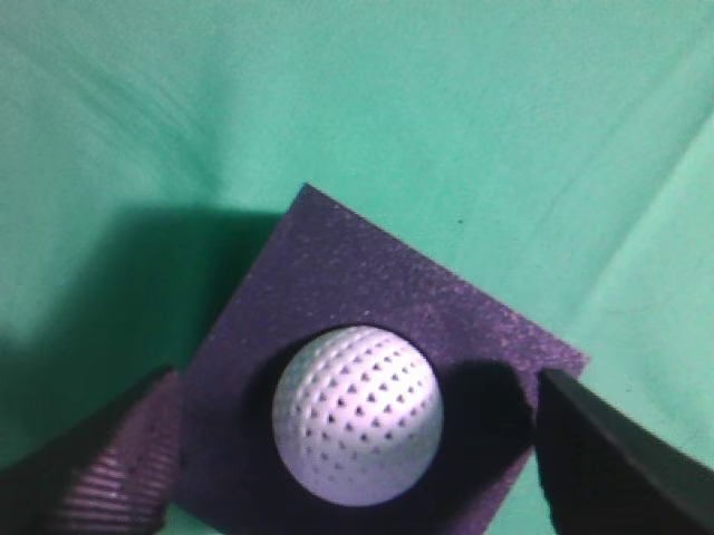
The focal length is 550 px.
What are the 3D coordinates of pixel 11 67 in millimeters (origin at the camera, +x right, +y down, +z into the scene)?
(-141, -73, 224)

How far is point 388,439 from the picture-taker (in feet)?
0.393

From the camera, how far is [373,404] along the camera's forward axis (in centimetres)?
12.0

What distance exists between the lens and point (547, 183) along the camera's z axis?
222 mm

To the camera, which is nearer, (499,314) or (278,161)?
(499,314)

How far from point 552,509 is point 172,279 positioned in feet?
0.531

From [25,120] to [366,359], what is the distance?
0.185 metres

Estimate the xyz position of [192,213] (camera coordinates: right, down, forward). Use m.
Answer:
(-0.067, -0.014, 0.220)

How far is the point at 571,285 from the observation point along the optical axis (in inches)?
8.66

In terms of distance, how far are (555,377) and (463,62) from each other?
0.152 m

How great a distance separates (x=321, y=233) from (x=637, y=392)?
157 millimetres

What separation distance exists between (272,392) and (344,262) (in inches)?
1.42

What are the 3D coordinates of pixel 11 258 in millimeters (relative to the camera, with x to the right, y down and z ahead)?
(-138, 4, 219)

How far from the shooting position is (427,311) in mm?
134

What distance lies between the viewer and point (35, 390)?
0.215 m

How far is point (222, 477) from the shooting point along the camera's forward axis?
0.132m

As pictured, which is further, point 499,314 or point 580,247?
point 580,247

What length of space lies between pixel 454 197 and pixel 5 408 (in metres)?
0.195

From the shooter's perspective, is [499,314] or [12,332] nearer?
[499,314]

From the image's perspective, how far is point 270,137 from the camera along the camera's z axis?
0.728 ft

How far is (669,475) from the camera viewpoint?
7.8cm
